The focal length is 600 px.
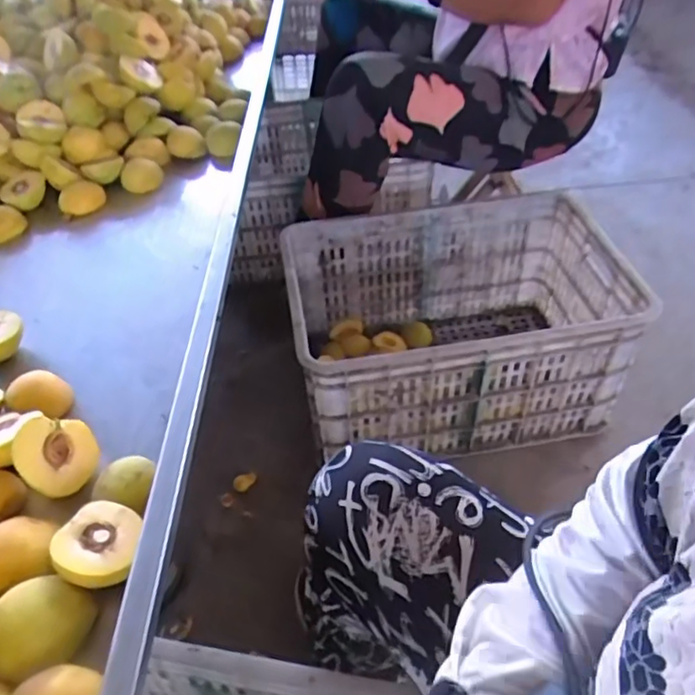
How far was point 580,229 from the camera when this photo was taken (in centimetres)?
105.6

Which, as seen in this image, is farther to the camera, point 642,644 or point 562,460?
point 562,460

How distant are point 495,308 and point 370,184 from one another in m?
0.380

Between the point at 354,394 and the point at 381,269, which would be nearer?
the point at 354,394

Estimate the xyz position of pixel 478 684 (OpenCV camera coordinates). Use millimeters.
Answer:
(66, 171, 304)

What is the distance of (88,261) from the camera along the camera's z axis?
2.715 ft

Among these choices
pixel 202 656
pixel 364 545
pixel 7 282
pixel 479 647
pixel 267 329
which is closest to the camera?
pixel 479 647

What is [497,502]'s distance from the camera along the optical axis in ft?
1.548

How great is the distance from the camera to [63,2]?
105.7 centimetres

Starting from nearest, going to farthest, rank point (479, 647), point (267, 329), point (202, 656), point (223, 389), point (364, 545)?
point (479, 647), point (364, 545), point (202, 656), point (223, 389), point (267, 329)

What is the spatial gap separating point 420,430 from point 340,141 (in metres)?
0.507

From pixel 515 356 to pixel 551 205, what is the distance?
1.365 feet

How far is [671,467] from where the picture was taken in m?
0.295

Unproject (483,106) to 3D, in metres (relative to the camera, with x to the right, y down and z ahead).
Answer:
(0.257, -0.455, 1.131)

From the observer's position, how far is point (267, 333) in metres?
1.261

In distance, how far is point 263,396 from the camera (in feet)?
3.628

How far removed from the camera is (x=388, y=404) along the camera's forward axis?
883 mm

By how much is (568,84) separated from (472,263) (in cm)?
36.5

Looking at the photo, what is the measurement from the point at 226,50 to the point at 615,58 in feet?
2.626

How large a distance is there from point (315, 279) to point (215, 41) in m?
0.513

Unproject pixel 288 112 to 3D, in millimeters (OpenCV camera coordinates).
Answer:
(-145, -575, 1466)

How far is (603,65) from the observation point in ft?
3.747

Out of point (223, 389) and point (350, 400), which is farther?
point (223, 389)
